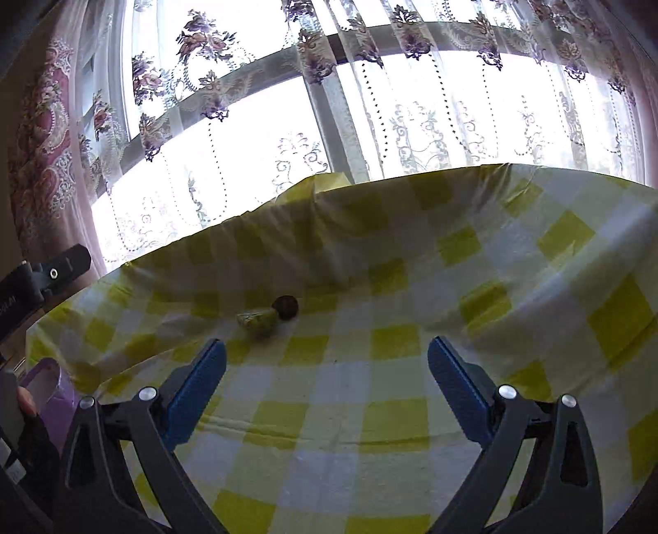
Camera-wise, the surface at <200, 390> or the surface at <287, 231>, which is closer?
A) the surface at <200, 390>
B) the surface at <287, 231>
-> A)
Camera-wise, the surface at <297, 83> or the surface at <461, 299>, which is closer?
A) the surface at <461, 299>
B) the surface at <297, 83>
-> A)
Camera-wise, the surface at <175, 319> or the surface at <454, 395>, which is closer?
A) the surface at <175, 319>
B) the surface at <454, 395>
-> B)
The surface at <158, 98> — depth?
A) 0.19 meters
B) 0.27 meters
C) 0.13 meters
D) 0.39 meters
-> D)
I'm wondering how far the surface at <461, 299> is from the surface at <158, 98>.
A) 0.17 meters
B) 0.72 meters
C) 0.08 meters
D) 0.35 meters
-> B)
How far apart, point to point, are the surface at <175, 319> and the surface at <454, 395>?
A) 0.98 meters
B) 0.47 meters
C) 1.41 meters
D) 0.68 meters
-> B)
